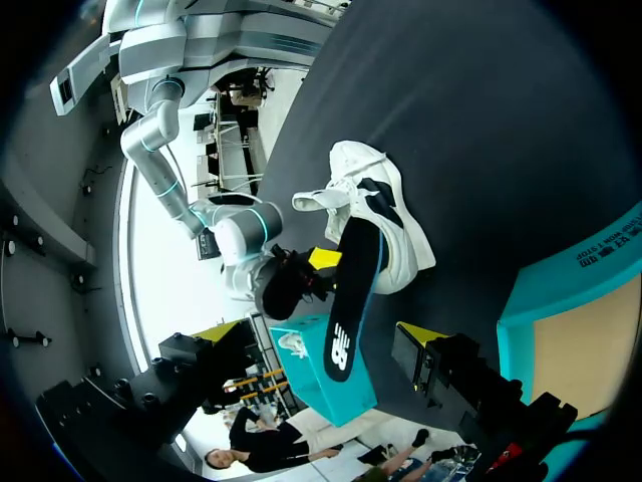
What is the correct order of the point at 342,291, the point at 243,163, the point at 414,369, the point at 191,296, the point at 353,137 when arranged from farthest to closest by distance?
the point at 243,163
the point at 191,296
the point at 353,137
the point at 342,291
the point at 414,369

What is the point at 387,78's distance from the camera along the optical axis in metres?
0.28

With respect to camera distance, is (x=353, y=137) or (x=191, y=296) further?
(x=191, y=296)

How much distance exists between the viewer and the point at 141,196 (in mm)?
2732

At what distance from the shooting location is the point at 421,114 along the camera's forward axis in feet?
0.83

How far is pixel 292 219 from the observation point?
2.398ft

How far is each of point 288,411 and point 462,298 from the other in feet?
10.22

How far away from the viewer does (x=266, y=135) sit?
303.4 cm

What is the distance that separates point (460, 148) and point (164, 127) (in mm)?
687

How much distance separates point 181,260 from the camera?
9.248ft

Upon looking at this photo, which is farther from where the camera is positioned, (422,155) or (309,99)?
(309,99)

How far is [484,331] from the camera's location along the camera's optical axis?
22.2 cm

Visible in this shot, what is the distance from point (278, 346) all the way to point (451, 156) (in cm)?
80.7

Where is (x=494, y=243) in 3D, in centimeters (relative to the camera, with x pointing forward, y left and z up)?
(20.5, -22.6, 0.3)

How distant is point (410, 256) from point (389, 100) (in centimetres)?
27.0

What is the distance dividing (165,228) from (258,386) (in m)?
2.79

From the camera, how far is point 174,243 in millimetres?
2834

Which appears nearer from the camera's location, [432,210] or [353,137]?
[432,210]

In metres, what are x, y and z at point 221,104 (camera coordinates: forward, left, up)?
(3.528, 2.151, 3.093)

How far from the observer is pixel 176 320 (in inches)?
99.20

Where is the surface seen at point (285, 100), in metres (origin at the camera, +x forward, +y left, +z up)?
(2.266, 0.440, 1.885)

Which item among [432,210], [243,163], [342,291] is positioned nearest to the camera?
[342,291]

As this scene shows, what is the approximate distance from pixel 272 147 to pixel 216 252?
1817 millimetres
